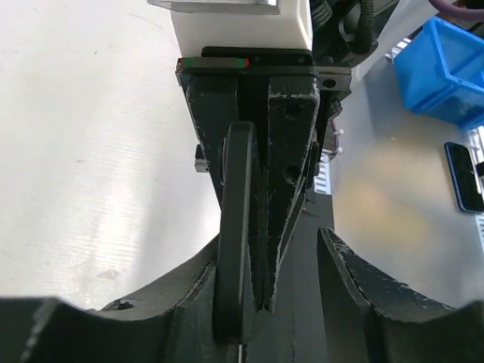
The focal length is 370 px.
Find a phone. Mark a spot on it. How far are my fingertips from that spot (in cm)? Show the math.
Where the fingertips would meet: pixel (278, 235), depth ≈ 14.9 cm
Phone: pixel (468, 192), depth ≈ 71.9 cm
Ahead = object depth − fingertip depth = 71.9 − 14.9 = 57.0 cm
Right of the fingertips ≈ 36.8 cm
Down from the fingertips ≈ -1.9 cm
Total distance = √(ahead² + right² + down²) = √(57.0² + 36.8² + (-1.9)²) = 67.9 cm
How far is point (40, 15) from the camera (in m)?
0.445
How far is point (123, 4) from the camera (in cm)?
51.0
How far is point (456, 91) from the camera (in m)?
0.665
